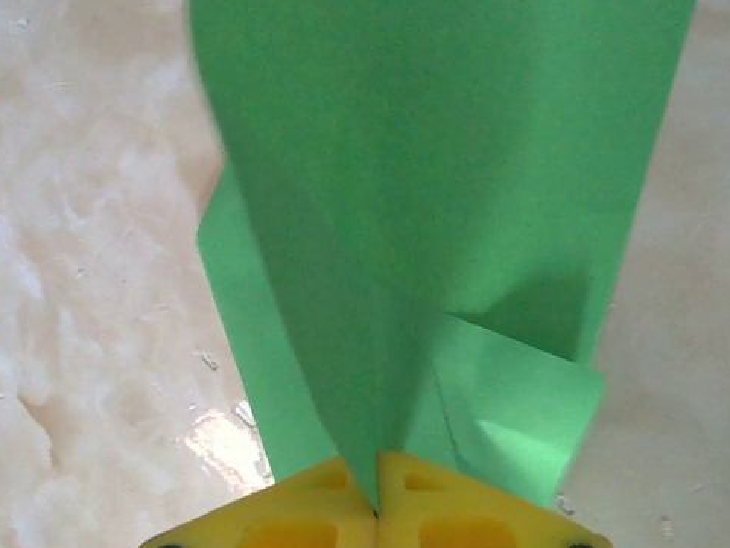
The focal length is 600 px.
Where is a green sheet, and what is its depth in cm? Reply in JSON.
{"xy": [435, 64], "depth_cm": 13.4}
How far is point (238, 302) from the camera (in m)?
0.145
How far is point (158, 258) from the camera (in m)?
0.157
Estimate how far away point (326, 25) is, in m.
0.150
